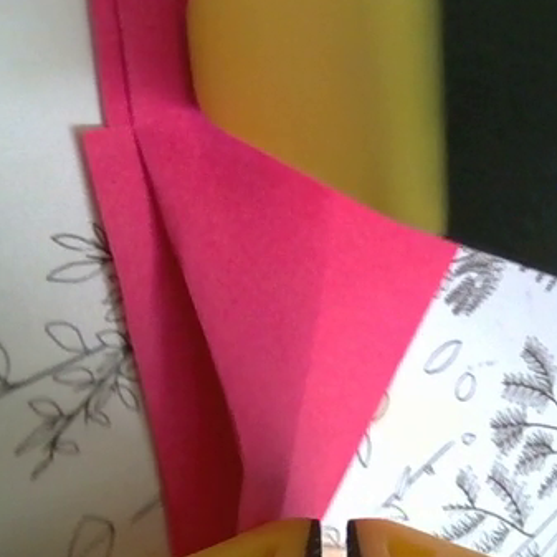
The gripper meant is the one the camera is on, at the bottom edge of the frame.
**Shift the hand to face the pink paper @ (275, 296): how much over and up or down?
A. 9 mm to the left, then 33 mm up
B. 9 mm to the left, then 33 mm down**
A

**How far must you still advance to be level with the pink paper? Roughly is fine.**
14 mm

